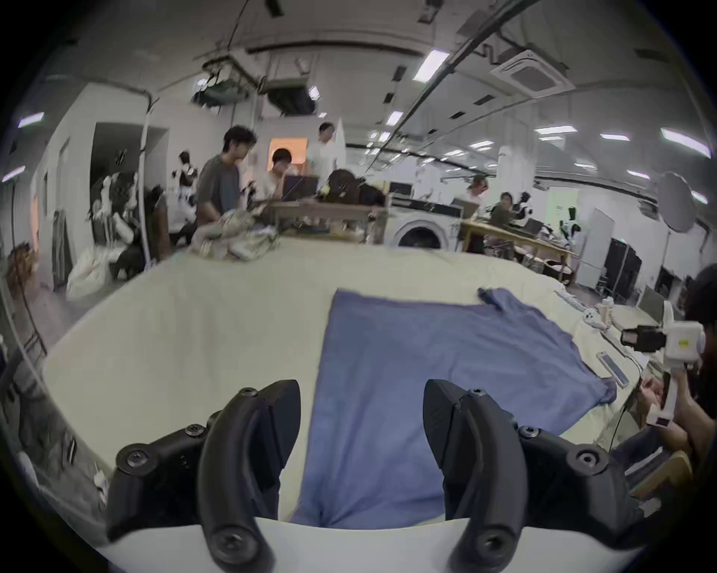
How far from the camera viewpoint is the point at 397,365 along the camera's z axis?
1.106 feet

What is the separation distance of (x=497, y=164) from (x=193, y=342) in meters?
8.12

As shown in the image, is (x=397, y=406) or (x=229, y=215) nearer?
(x=397, y=406)

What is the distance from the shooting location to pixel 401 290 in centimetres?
61.3

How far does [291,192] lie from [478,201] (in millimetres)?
2169

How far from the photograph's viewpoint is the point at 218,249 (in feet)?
2.30

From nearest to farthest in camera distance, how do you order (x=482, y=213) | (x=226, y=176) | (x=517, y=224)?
(x=226, y=176), (x=517, y=224), (x=482, y=213)

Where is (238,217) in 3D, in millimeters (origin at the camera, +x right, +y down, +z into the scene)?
(-536, -311, 823)

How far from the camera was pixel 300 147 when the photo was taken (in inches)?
201.93

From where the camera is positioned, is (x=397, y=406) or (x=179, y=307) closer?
(x=397, y=406)

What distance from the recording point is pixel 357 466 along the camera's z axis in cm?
18.5

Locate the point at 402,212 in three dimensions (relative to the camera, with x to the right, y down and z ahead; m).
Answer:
(0.309, -0.533, 1.446)

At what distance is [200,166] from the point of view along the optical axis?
361.1 centimetres

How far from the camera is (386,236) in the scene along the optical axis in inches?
60.19

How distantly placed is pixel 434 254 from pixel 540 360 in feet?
2.75

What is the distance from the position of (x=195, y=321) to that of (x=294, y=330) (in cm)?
22.2

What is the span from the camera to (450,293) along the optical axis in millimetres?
635

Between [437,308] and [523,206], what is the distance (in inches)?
177.58

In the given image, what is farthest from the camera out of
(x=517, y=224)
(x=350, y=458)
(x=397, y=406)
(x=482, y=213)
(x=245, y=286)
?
(x=482, y=213)

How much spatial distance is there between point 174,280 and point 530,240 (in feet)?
7.84

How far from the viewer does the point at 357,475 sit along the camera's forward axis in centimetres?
17.5

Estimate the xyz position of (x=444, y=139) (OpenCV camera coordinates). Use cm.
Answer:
(337.2, -583.9, 667.0)

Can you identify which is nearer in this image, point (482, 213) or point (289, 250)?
point (289, 250)
